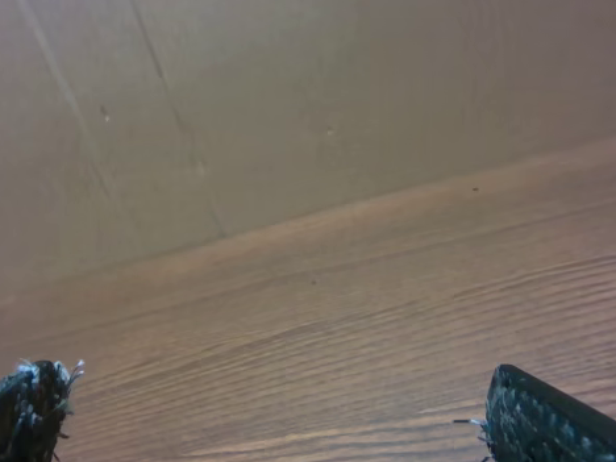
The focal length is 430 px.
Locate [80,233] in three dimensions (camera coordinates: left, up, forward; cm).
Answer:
(35.8, -0.4, 64.9)

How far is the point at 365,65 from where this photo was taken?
1.814ft

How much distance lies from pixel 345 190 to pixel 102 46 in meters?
0.380

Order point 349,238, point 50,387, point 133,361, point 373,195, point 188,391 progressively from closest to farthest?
point 50,387 → point 188,391 → point 133,361 → point 349,238 → point 373,195

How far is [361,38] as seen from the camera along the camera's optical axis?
54.0 cm

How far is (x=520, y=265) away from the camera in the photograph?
402 mm

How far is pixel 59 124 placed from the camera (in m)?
0.578

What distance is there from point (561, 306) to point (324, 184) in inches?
13.73

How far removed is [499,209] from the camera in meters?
0.500

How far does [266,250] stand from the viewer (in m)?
0.573

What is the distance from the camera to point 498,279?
1.292 ft

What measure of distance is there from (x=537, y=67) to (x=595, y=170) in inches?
5.89

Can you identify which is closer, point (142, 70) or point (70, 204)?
point (142, 70)

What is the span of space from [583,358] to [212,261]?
1.432 feet

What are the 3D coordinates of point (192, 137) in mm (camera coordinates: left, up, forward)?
(162, 131, 588)

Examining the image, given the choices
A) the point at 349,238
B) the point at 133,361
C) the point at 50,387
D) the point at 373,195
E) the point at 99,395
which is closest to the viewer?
the point at 50,387

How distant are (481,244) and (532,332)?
0.441ft

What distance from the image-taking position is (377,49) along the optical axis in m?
0.546

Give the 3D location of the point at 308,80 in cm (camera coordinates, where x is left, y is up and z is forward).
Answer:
(0.0, 19.7, 56.0)

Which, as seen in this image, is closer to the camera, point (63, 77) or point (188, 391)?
point (188, 391)

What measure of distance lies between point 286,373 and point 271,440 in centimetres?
6.4

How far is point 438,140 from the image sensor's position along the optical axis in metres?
0.595

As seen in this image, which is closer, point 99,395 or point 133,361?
point 99,395
